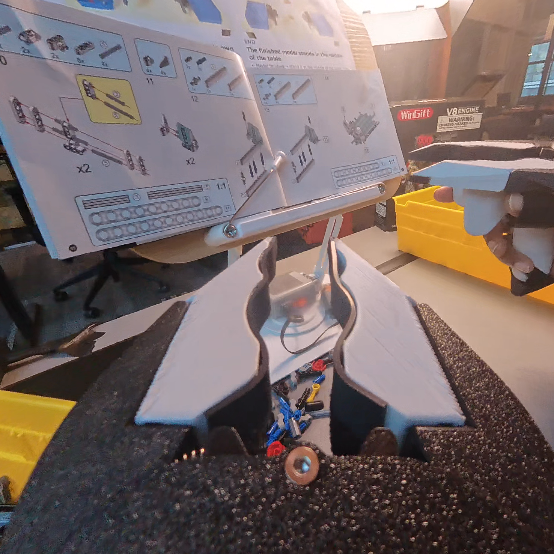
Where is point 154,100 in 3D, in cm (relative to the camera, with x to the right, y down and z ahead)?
(-7.8, -11.5, 20.4)

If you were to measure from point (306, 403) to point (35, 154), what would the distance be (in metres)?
0.256

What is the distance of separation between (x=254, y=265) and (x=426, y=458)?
80 millimetres

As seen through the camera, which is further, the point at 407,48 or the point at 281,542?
the point at 407,48

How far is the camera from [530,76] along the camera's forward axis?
370.7 cm

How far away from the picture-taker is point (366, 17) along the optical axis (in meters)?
0.557

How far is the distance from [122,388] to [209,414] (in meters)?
0.022

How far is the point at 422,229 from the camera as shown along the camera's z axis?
0.494 meters

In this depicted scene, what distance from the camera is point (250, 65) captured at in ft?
0.914

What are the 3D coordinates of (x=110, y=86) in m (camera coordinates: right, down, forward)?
(-0.096, -0.112, 0.187)

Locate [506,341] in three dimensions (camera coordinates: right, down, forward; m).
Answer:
(0.261, 0.073, 0.318)

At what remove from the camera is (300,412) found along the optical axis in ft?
0.876

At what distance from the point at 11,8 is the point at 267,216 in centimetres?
17.5

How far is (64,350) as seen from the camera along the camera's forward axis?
40.6cm

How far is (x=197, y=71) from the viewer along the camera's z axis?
22.3cm

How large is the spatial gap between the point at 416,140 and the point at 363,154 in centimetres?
31.9

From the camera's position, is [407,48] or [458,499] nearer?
[458,499]

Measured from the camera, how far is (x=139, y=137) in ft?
0.653

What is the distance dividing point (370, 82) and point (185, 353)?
1.279 ft

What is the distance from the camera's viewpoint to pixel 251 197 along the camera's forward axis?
0.253m
